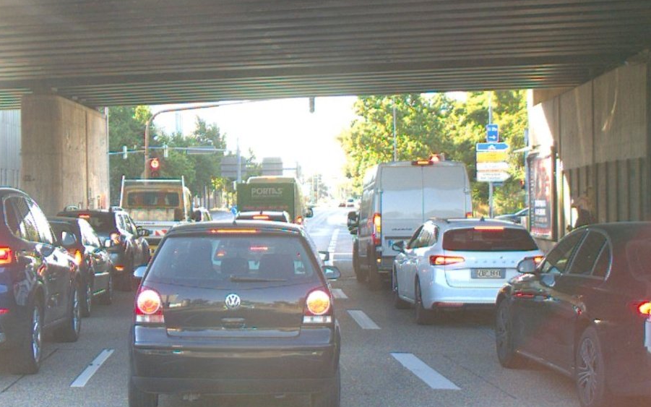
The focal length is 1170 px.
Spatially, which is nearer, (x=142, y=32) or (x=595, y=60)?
(x=142, y=32)

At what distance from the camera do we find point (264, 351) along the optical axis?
27.6 feet

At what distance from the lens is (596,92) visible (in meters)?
31.4

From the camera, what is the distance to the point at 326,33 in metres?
25.4

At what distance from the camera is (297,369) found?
8.46 meters

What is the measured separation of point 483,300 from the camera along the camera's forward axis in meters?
16.1

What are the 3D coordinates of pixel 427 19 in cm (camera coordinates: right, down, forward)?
(201, -351, 2373)

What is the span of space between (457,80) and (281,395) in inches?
1140

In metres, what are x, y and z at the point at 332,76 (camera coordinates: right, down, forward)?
(0.20, -3.51, 34.27)

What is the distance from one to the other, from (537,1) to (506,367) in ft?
36.8

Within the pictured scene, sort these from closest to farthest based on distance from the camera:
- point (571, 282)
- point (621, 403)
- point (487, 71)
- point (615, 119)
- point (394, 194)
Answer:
1. point (621, 403)
2. point (571, 282)
3. point (394, 194)
4. point (615, 119)
5. point (487, 71)

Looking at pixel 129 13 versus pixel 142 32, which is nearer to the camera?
pixel 129 13

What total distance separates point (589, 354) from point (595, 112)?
2300 centimetres

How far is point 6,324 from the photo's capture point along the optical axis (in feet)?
33.5

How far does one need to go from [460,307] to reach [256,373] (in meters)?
8.36

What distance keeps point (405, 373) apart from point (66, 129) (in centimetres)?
2516

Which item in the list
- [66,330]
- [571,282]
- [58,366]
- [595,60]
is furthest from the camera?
[595,60]

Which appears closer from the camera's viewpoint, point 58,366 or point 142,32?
point 58,366

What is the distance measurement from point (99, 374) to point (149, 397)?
264cm

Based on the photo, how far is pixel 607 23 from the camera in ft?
82.2

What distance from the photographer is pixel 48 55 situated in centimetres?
2729

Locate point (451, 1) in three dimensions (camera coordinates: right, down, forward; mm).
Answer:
(2284, -3544, 21870)

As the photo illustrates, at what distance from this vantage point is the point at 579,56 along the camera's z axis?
32437 millimetres
